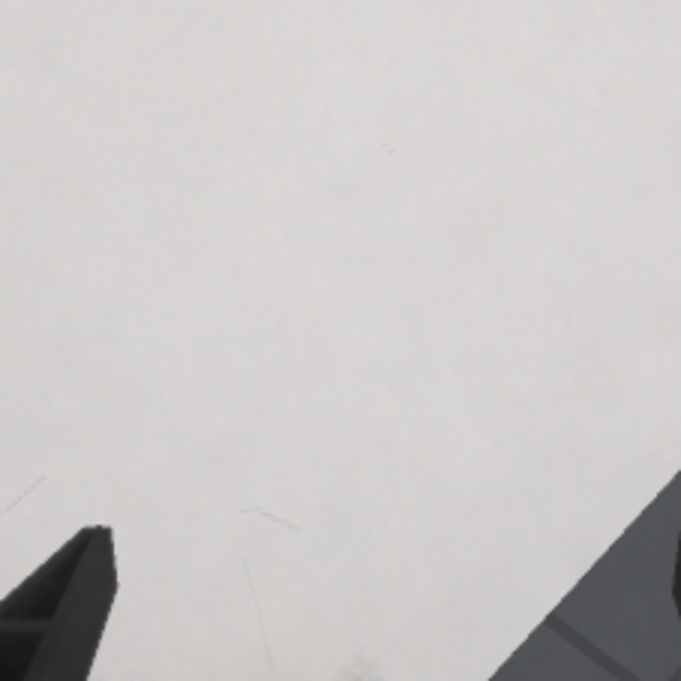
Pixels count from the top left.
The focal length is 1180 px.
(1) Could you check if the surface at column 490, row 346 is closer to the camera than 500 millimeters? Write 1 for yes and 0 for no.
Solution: 1
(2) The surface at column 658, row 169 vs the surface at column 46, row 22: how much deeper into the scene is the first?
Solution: 52 millimeters
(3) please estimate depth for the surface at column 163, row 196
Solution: 230 millimeters
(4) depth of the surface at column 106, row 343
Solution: 237 millimeters
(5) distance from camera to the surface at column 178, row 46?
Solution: 221 millimeters
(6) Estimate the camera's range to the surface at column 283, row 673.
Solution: 281 millimeters
